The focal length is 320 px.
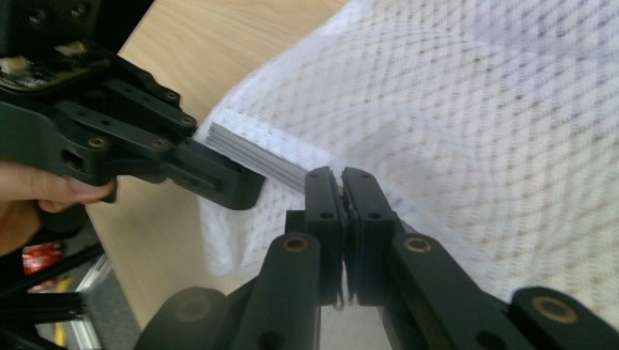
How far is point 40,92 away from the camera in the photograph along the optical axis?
104mm

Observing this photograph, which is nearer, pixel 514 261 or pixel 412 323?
pixel 412 323

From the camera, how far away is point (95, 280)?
132.1cm

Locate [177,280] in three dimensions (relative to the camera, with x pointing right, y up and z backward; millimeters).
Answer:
(-91, -73, -218)

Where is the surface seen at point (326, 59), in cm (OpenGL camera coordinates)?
(0.8, 5.5, -15.0)

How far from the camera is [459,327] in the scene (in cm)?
4.8

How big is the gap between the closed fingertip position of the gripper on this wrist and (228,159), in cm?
4.4

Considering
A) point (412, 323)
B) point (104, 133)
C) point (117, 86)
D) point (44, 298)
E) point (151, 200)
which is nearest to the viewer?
point (412, 323)

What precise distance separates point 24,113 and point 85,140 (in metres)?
0.02

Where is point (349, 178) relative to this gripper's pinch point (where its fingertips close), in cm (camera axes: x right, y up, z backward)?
(0.3, 0.5, 1.9)

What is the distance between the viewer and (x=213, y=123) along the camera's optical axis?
0.402 feet

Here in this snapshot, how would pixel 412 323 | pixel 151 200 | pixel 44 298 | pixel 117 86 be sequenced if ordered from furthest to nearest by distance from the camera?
pixel 44 298 > pixel 151 200 > pixel 117 86 > pixel 412 323

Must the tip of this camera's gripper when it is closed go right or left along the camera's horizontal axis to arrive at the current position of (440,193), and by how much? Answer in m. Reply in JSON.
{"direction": "right", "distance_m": 0.049}

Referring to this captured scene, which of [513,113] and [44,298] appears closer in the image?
[513,113]

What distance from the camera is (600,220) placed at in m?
0.12

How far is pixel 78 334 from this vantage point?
1.25 m

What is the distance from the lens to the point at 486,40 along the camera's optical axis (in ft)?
0.50

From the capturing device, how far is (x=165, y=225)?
240mm

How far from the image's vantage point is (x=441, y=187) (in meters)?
0.14

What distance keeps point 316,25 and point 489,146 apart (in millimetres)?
147

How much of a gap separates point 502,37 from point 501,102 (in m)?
0.03

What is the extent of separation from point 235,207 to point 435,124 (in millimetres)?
99

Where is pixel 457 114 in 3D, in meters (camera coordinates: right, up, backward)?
(0.070, 0.028, -0.149)

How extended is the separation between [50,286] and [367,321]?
1752mm

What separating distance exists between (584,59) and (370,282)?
132mm

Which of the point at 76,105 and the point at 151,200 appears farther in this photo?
the point at 151,200

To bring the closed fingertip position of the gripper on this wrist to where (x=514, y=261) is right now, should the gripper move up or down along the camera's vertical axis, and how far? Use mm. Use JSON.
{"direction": "down", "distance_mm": 24}
